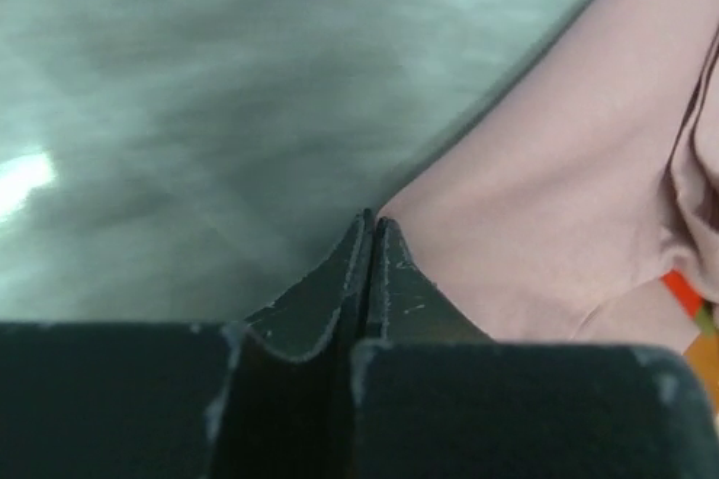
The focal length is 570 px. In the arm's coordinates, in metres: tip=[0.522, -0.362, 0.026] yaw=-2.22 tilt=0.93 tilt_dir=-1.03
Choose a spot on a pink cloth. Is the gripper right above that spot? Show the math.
Pink cloth: pixel (687, 132)
Where the gripper would land: (371, 227)
Gap right in the image ~ 0.123 m
Gap up in the image ~ 0.027 m
Image right, in the arm's axes = (cos(yaw), sin(yaw)) = (cos(-2.22), sin(-2.22)) = (-0.605, -0.797)
Image up, in the arm's axes = (-sin(yaw), cos(yaw)) = (0.797, -0.605)
Move = gap right * image right + gap up * image up = 0.123 * (-0.605, -0.797) + 0.027 * (0.797, -0.605) = (-0.053, -0.114) m
New position = tip + move = (0.522, -0.362) + (-0.053, -0.114) = (0.469, -0.476) m
Length of the move = sqrt((-0.053)**2 + (-0.114)**2) = 0.126 m
Lined up (within 0.02 m)? 0.126 >= 0.02, so no
